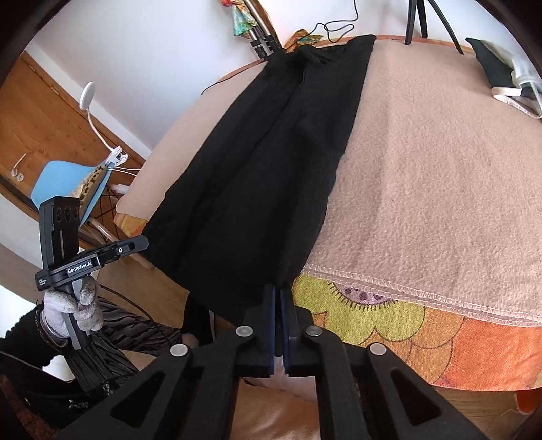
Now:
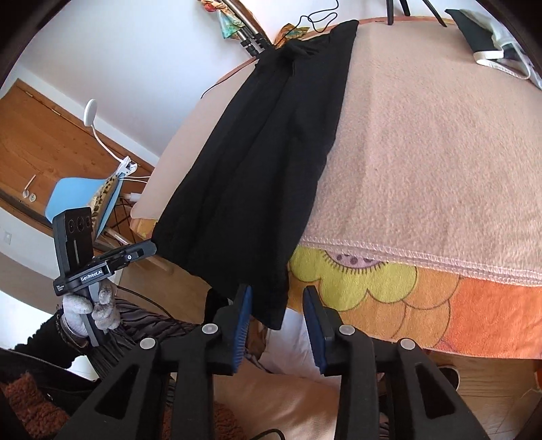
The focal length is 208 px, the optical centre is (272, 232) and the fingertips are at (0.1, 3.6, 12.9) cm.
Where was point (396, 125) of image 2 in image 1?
[414, 153]
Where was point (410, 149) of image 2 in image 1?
[427, 182]
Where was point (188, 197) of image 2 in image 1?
[181, 199]
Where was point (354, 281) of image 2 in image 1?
[362, 317]
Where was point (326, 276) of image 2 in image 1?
[333, 309]
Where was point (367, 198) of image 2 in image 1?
[382, 231]
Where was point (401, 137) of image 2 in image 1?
[419, 167]
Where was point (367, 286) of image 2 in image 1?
[375, 324]
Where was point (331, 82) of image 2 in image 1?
[346, 96]
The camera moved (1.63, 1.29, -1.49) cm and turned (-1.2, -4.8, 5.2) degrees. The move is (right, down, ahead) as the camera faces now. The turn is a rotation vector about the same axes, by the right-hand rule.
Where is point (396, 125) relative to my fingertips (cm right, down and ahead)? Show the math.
In image 1: (414, 153)
Lens distortion: too large to triangulate
Depth by eye ≈ 14.1 cm
Right of the camera ≈ 11.0 cm
Down from the camera ≈ -9.6 cm
From the fingertips = (right, down, depth) - fingertips = (11.0, -9.6, 14.1) - (0.1, 3.6, 12.9) = (10.9, -13.2, 1.2) cm
Would closing now pinch that exact spot? no
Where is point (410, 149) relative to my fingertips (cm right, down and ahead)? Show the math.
In image 1: (427, 182)
Lens distortion: too large to triangulate
Depth by eye ≈ 12.5 cm
Right of the camera ≈ 10.7 cm
Down from the camera ≈ -6.4 cm
From the fingertips = (right, down, depth) - fingertips = (10.7, -6.4, 12.5) - (0.1, 3.6, 12.9) = (10.6, -10.0, -0.4) cm
Would closing now pinch that exact spot? no
